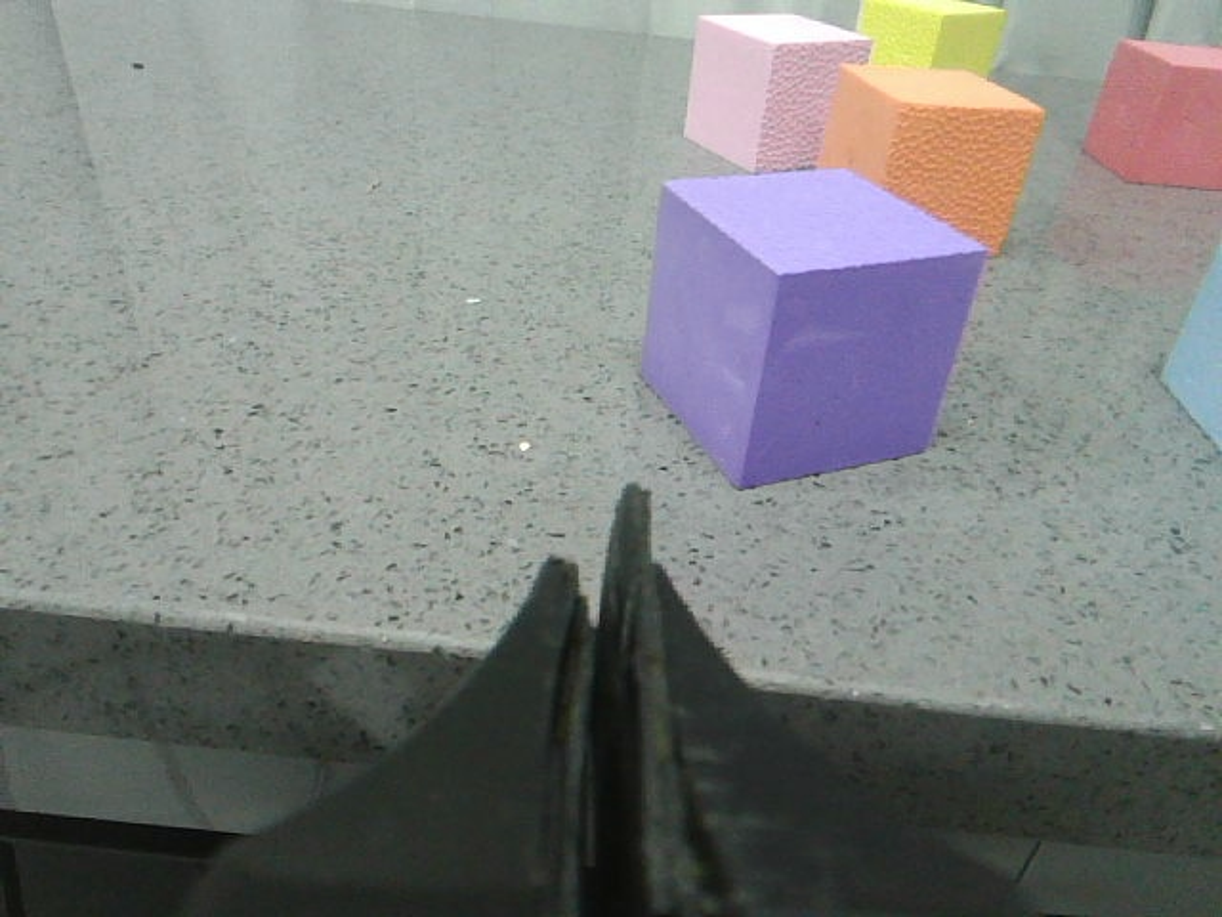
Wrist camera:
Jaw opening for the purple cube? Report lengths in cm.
8.3 centimeters
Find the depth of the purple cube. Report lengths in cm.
21.3 centimeters
